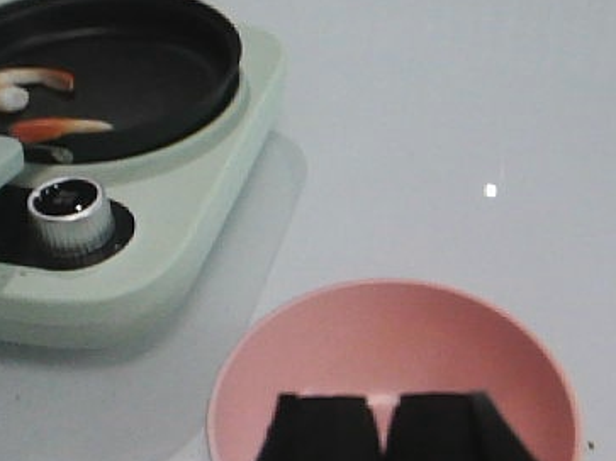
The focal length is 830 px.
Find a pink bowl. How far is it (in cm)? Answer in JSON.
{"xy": [379, 339], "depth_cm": 36.6}
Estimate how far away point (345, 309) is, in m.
0.36
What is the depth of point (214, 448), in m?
0.30
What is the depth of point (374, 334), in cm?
36.5
